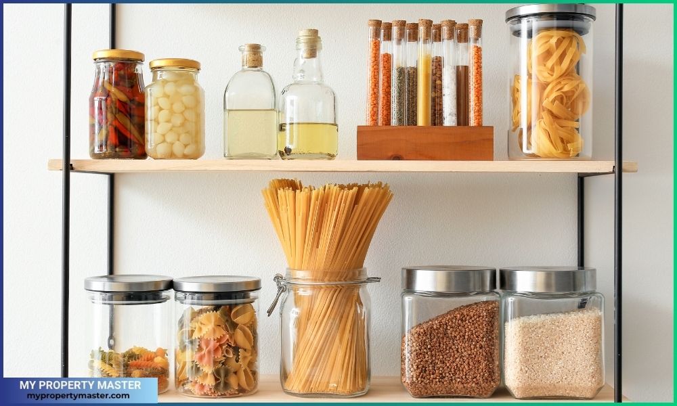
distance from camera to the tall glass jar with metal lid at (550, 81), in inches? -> 47.9 inches
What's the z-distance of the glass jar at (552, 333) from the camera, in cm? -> 120.2 centimeters
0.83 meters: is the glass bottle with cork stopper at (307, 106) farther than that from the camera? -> yep
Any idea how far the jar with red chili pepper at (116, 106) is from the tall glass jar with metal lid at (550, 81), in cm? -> 51.2 centimeters
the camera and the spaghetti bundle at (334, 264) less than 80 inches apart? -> yep
